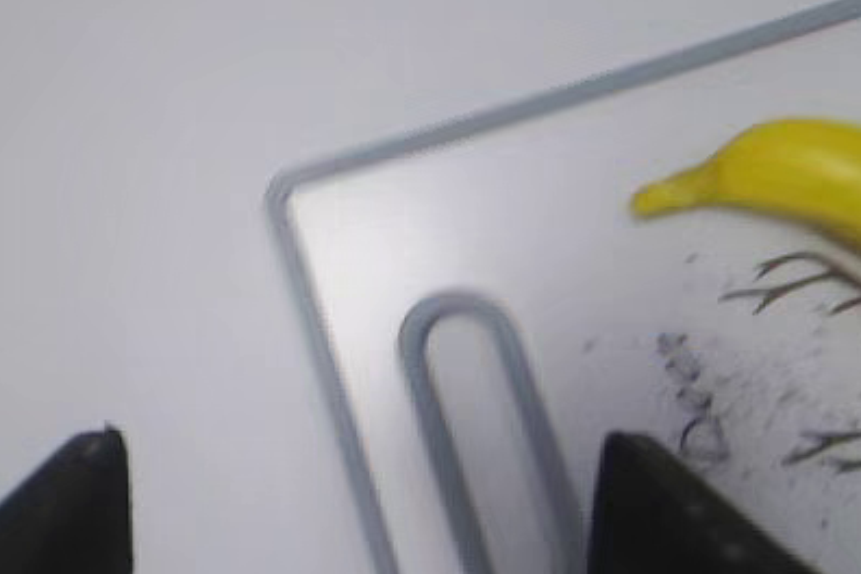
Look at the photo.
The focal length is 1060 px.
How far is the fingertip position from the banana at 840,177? About 24 centimeters from the banana at 840,177.
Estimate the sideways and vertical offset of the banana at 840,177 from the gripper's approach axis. It's 14 centimeters right and 2 centimeters down in the gripper's frame.
